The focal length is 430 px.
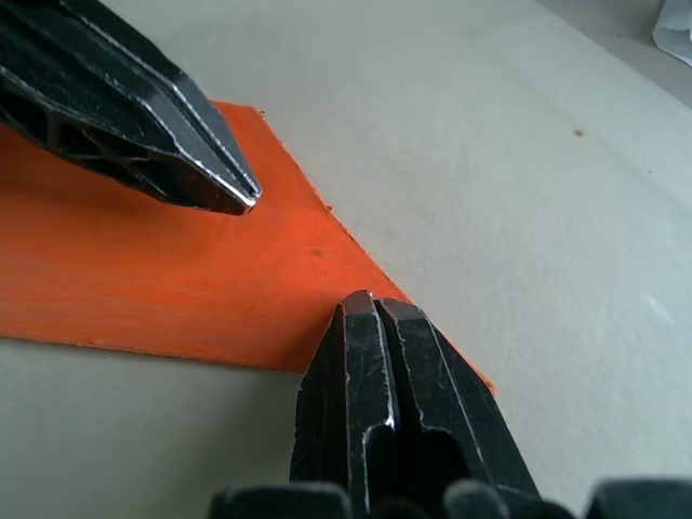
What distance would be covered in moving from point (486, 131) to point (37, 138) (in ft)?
0.445

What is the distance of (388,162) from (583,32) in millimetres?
148

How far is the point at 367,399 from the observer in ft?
0.200

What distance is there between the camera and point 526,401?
0.100 m

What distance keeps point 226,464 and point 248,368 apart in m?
0.020

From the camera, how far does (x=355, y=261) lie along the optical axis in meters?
0.114

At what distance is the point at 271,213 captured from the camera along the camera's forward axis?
0.116 meters

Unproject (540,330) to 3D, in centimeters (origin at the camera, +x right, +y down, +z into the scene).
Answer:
(5.2, 2.0, 11.2)

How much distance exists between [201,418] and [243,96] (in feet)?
0.337

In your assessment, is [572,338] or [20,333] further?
[572,338]

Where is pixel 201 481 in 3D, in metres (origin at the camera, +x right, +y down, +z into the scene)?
(-0.028, 0.044, 0.081)

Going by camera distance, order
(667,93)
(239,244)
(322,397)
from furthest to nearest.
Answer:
(667,93)
(239,244)
(322,397)

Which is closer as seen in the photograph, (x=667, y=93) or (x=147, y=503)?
(x=147, y=503)

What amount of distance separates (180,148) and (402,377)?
64 millimetres

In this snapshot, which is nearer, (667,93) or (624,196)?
(624,196)

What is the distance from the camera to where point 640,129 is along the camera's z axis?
172 millimetres

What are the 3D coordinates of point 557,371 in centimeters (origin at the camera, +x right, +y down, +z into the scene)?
(5.3, 2.9, 10.6)

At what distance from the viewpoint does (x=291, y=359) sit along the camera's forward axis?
0.096 m

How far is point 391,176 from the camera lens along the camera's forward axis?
134 mm

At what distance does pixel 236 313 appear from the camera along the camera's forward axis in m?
0.098

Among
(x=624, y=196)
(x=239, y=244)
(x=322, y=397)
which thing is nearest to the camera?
(x=322, y=397)

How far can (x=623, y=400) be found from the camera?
10.4 cm
